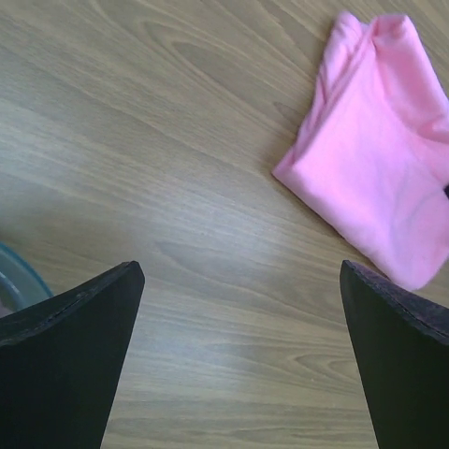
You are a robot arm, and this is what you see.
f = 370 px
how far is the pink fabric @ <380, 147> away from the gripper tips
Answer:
The gap from the gripper tips to the pink fabric @ <380, 147> is around 11.0 inches.
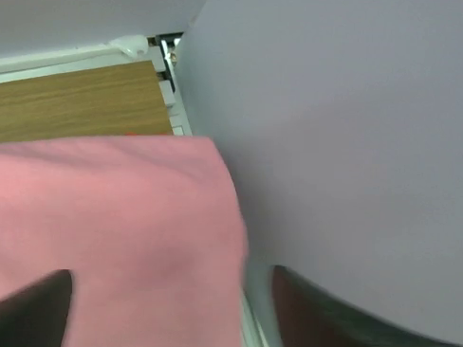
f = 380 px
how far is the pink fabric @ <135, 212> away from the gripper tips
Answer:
The gap from the gripper tips to the pink fabric @ <135, 212> is around 4.3 inches.
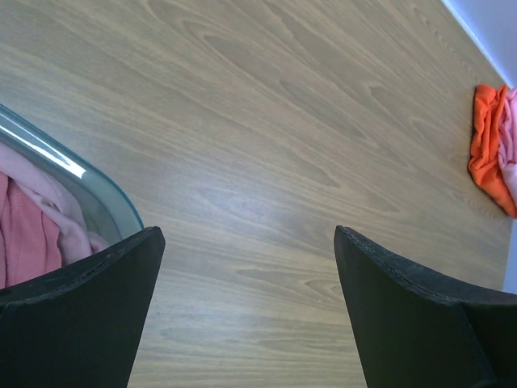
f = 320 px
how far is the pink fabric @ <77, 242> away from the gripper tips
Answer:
The gap from the gripper tips to the pink fabric @ <77, 242> is around 5.2 inches.
